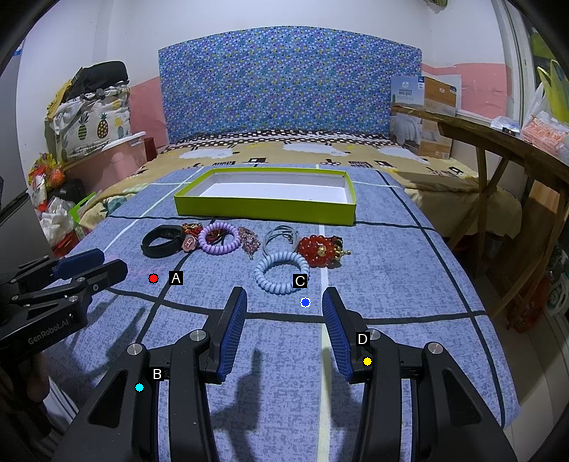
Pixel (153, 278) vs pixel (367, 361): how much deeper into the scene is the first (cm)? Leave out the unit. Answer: 14.1
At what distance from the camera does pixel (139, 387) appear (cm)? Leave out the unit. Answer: 4.6
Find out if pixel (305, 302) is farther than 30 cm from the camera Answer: No
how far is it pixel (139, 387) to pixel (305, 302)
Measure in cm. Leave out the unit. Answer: 15.5
